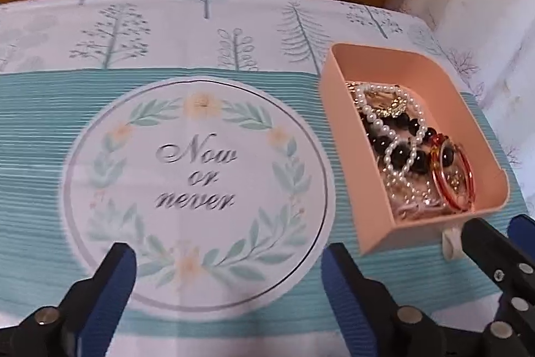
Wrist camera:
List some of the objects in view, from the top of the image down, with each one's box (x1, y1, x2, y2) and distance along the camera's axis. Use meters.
- pink plastic tray: [320, 44, 509, 253], 0.284 m
- white pearl necklace: [353, 83, 427, 195], 0.222 m
- red bangle bracelet: [431, 133, 476, 212], 0.227 m

